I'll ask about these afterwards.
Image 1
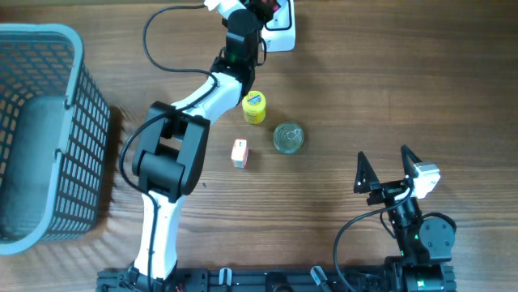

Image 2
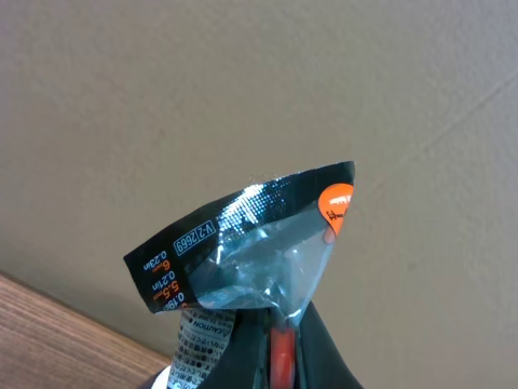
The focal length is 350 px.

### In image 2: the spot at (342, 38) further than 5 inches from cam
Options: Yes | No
Yes

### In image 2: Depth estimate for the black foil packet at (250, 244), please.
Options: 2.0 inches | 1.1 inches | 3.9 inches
3.9 inches

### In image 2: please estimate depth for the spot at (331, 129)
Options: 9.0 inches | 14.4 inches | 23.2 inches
9.0 inches

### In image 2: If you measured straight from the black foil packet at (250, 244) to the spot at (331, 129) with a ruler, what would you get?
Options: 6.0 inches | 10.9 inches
6.0 inches

